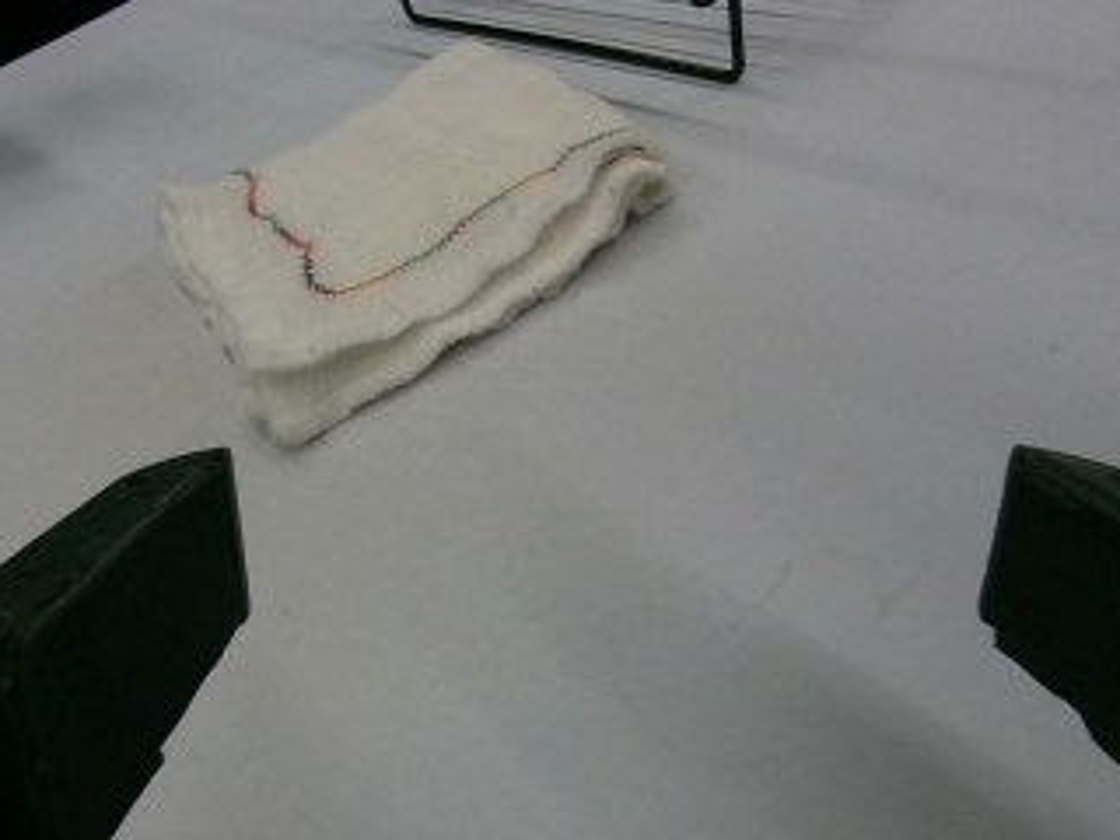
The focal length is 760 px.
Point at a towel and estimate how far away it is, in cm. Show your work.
Pixel: (369, 250)
Endpoints: (212, 329), (604, 104)
Size in the image = sqrt((604 - 212)^2 + (329 - 104)^2) = 452 px
Actual size: about 14.2 cm
Distance = focal length * actual size / size in the image = 760 * 14.2 / 452 = 23.9 cm
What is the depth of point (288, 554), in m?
0.181
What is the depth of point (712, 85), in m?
0.273
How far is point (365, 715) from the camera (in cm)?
14.9
